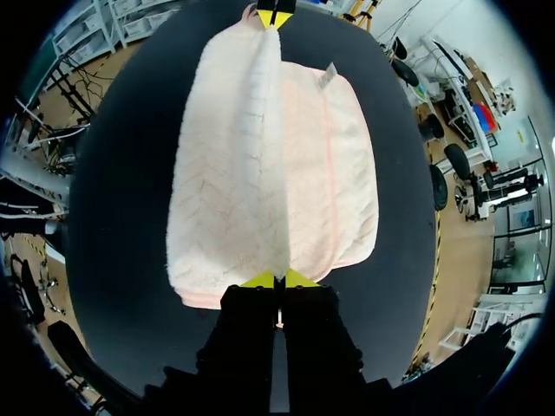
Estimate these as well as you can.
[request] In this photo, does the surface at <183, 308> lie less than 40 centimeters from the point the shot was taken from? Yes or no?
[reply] yes
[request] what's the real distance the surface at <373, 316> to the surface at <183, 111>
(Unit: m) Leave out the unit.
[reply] 0.414
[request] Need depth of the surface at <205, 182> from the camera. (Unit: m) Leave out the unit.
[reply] 0.176
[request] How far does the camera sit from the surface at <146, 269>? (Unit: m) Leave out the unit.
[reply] 0.168
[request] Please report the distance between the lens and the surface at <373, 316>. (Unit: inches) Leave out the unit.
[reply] 8.4
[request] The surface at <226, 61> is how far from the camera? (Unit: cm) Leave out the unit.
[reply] 20.5
